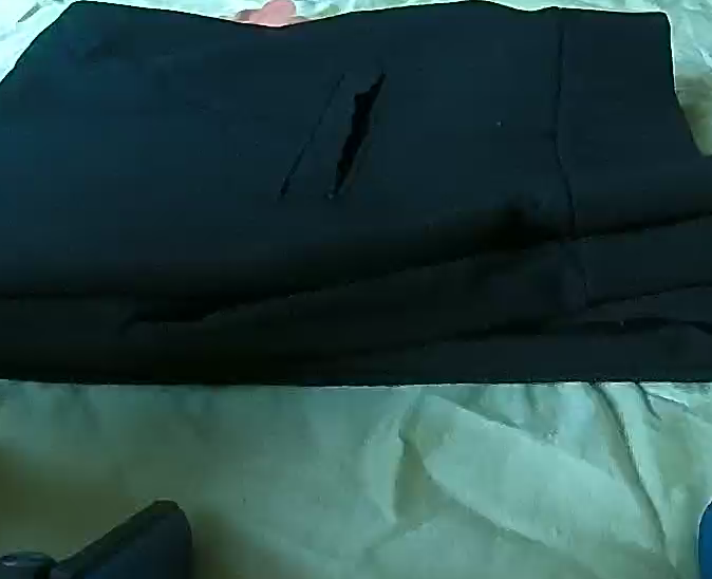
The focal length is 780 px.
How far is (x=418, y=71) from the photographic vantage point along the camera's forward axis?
10.01 inches

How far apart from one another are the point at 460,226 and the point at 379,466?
5.6 centimetres

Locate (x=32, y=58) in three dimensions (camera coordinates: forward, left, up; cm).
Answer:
(31.6, 14.3, 10.0)

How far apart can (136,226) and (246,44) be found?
12.4 centimetres

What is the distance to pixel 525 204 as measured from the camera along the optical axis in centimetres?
17.9

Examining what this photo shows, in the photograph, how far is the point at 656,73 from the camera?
244mm

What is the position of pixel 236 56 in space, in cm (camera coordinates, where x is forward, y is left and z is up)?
(28.1, 4.5, 8.5)

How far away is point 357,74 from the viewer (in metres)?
0.254

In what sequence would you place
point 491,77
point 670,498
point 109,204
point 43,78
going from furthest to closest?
point 43,78, point 491,77, point 109,204, point 670,498

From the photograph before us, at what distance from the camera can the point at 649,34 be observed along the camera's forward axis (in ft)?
0.840

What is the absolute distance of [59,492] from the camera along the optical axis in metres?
0.161

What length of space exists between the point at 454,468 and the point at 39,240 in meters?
0.116

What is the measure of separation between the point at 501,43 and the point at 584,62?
30 mm

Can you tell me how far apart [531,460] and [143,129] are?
16.1cm

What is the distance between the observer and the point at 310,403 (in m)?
0.178

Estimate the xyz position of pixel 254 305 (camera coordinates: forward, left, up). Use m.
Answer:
(0.176, 0.023, -0.004)

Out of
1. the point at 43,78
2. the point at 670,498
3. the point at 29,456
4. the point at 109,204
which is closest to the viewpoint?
the point at 670,498

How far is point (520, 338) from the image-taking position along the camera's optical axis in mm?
176

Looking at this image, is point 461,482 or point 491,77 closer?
point 461,482

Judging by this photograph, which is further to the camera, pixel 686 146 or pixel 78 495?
pixel 686 146

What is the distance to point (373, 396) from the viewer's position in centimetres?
17.8

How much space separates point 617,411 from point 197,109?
0.163 m

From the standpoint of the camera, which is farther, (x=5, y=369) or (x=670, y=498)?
(x=5, y=369)
